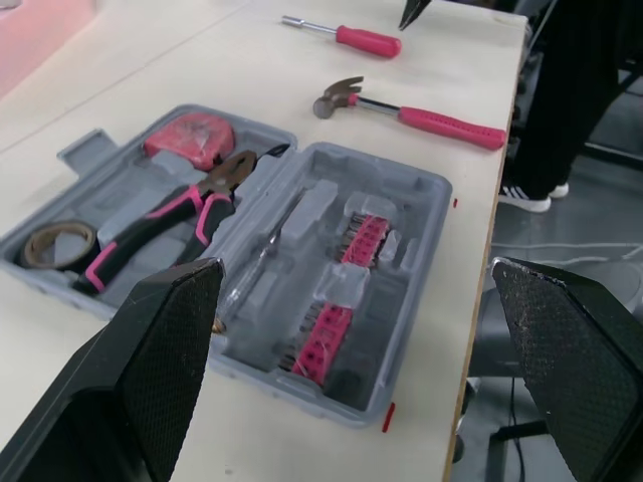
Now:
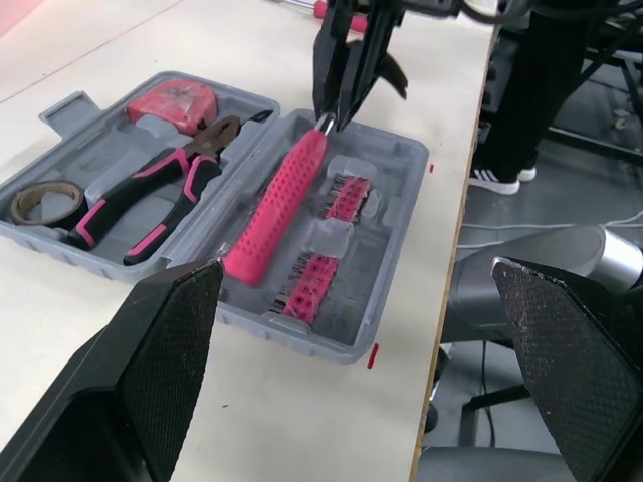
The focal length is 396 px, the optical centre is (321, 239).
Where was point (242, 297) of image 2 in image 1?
[250, 349]
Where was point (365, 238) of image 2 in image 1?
[382, 284]
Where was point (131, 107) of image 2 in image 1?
[148, 143]
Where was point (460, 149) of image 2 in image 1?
[486, 181]
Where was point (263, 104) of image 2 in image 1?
[280, 137]
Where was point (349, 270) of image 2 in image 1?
[364, 320]
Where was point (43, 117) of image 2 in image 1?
[61, 156]
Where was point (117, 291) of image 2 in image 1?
hidden
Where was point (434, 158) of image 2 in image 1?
[458, 192]
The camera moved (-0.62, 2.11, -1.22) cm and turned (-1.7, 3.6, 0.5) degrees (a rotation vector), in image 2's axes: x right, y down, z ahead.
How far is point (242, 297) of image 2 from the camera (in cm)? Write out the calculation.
In image 1: (250, 349)
Lens distortion: small
Without the rotation = (250, 349) rotated by (1.7, -3.6, -0.5) degrees = (226, 339)
Parallax in y = 339 - 297 = 42 px
Pixels from centre = 339 - 239 = 100 px
Depth = (focal length * move down - pixels from centre * move ahead) / parallax = (396 * 2.11 - 100 * (-1.22)) / 42 = (835.56 - (-122)) / 42 = 957.56 / 42 = 22.8 cm
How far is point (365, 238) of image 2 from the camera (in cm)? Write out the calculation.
In image 1: (382, 284)
Lens distortion: small
Without the rotation = (382, 284) rotated by (1.7, -3.6, -0.5) degrees = (357, 271)
Parallax in y = 271 - 238 = 33 px
Pixels from centre = 271 - 239 = 32 px
Depth = (focal length * move down - pixels from centre * move ahead) / parallax = (396 * 2.11 - 32 * (-1.22)) / 33 = (835.56 - (-39.04)) / 33 = 874.6 / 33 = 26.5 cm
